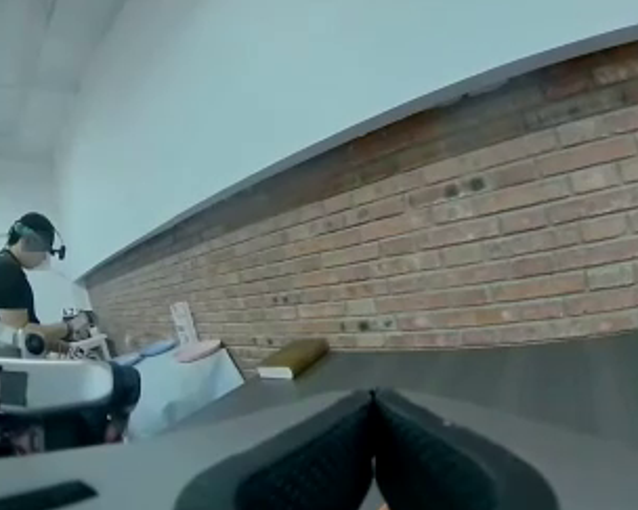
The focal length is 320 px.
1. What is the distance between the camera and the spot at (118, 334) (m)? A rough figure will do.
About 2.99 meters from the camera.
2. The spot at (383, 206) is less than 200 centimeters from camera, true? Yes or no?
Yes
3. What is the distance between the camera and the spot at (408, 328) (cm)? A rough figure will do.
92 centimeters.
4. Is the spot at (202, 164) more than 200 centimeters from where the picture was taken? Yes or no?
No
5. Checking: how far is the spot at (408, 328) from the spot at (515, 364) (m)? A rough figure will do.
About 0.34 meters.
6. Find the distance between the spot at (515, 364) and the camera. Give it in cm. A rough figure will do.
Approximately 63 centimeters.
